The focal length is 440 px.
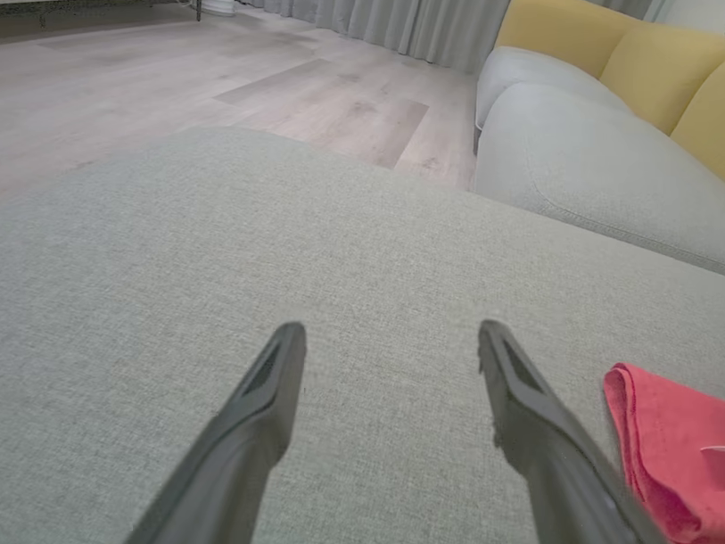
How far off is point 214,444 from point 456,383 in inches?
7.52

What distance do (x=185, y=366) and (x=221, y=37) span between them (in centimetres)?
273.9

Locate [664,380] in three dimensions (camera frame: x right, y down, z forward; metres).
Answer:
(0.189, 0.068, 0.255)

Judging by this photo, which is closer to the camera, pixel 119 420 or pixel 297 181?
pixel 119 420

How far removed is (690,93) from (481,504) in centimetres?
181.7

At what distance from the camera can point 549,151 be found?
32.09 inches

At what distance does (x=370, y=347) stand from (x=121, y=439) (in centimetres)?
13.0

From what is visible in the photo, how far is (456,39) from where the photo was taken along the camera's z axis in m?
3.432

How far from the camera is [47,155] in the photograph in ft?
3.636

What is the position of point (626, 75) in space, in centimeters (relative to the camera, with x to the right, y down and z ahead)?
(126.7, -94.8, 204.8)

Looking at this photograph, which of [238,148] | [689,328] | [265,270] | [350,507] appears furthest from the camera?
[238,148]

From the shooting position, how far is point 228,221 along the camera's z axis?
0.332m

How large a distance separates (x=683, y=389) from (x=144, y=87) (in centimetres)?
182.0

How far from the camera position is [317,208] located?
0.371 m

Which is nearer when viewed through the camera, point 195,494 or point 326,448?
point 195,494

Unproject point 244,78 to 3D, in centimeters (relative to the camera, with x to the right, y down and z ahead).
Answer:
(-50.8, -83.6, 197.0)

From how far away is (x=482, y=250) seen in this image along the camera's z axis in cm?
36.4

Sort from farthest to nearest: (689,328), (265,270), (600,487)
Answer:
1. (689,328)
2. (265,270)
3. (600,487)

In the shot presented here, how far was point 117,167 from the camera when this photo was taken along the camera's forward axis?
1.269ft

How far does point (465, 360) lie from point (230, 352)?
135mm

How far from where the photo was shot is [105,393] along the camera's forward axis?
0.207 m

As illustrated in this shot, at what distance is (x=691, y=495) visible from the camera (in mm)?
189

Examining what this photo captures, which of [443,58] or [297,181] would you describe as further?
[443,58]
